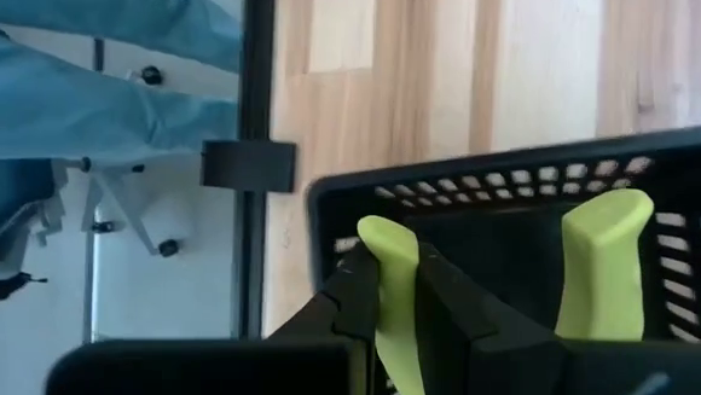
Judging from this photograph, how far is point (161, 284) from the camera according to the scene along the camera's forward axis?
50.80 inches

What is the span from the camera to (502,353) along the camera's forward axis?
0.05m

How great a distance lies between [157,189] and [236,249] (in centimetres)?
123.7

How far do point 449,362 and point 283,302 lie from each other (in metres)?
0.14

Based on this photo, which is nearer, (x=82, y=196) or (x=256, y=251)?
(x=256, y=251)

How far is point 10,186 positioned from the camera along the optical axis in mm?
894

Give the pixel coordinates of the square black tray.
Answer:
[499,234]

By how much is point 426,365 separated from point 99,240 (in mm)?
1657

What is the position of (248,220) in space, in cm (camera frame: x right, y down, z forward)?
(-5.1, 1.1, 19.8)

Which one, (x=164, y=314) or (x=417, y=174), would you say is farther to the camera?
(x=164, y=314)

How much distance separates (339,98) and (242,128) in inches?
2.22

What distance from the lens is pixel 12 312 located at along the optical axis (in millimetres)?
1720

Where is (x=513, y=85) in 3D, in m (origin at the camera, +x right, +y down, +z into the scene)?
(0.061, -0.042, 0.144)

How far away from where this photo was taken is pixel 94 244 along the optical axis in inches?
57.04

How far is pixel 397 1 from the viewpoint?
0.16 meters

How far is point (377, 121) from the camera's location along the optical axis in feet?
0.55

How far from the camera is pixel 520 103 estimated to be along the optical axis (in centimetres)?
14.3

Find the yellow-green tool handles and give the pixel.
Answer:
(603, 274)

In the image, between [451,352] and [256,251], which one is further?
[256,251]
